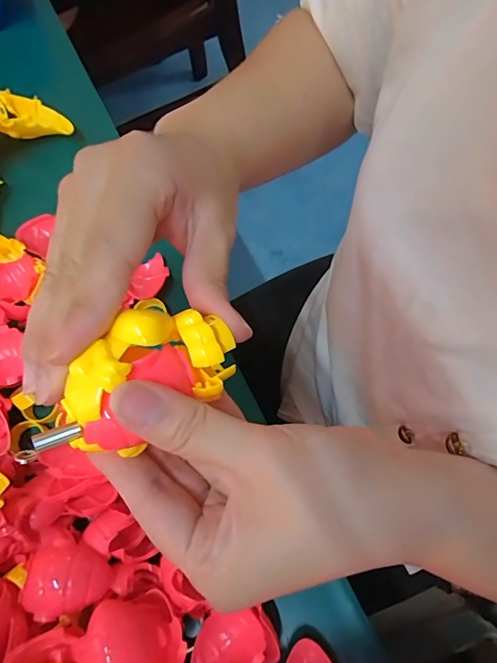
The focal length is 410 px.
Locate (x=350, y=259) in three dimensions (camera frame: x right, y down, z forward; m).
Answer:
(0.066, -0.044, 0.264)

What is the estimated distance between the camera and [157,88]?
1.433 metres

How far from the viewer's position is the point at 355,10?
10.73 inches

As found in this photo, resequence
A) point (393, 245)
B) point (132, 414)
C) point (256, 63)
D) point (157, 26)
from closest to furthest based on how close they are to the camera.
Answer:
1. point (132, 414)
2. point (393, 245)
3. point (256, 63)
4. point (157, 26)

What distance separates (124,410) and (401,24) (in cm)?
24.2

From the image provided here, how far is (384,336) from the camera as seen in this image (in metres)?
0.248

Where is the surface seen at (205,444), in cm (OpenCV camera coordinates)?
(-1.4, 3.9, 13.9)

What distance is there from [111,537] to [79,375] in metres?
0.146

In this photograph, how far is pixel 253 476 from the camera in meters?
0.134

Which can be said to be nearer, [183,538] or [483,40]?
[183,538]

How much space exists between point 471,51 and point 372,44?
0.113m

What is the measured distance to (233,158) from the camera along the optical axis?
234 mm

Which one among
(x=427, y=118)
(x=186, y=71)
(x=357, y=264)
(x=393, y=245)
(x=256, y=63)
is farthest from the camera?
(x=186, y=71)

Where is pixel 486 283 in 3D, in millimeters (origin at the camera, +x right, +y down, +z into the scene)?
(104, -20, 173)

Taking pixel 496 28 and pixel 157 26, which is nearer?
pixel 496 28

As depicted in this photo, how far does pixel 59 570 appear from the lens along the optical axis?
0.750 feet

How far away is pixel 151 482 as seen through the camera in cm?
15.8

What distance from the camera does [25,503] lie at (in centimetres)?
25.3

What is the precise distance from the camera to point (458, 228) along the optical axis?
18.2 centimetres

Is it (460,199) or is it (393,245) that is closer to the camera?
(460,199)

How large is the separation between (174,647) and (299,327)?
1.109ft

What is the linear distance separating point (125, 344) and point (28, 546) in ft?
0.580

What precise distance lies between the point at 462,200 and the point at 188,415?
5.78 inches
